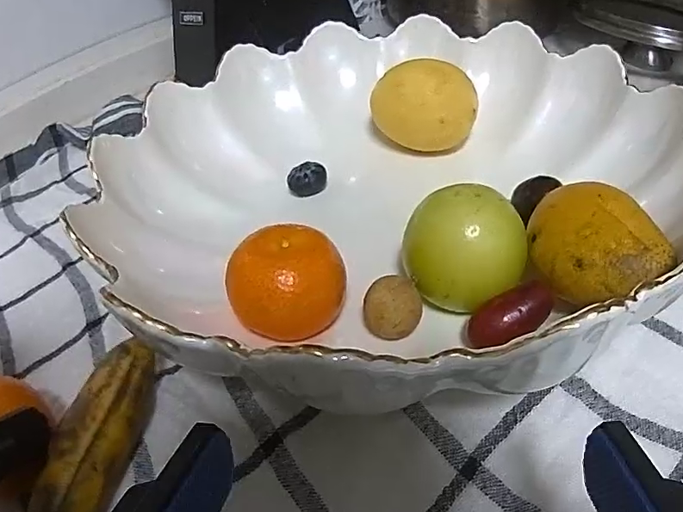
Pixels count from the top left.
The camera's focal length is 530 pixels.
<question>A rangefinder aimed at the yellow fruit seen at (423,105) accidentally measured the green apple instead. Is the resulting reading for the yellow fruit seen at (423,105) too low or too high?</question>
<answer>too low</answer>
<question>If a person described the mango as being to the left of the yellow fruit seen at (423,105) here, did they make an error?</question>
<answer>yes</answer>
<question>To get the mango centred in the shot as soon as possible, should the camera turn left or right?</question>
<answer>right</answer>
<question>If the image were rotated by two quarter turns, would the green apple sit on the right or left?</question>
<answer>left</answer>
